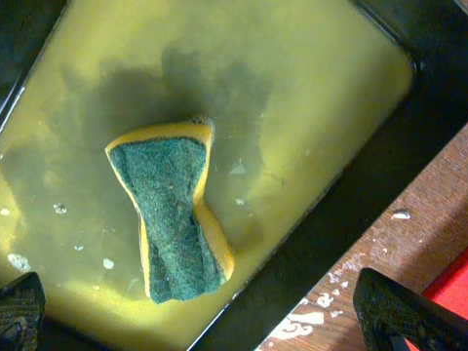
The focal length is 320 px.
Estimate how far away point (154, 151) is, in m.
0.146
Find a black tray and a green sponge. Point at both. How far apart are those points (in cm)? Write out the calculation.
Black tray: pixel (447, 42), depth ~ 14.4 cm
Green sponge: pixel (158, 155), depth ~ 14.7 cm
Gap in the image plane ~ 14.2 cm
Depth gap = 14.7 - 14.4 = 0.3 cm
Total distance = sqrt(gap in the image plane**2 + depth gap**2) = sqrt(14.2**2 + 0.3**2) = 14.2 cm
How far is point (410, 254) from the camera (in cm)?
21.3
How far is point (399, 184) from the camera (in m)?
0.151
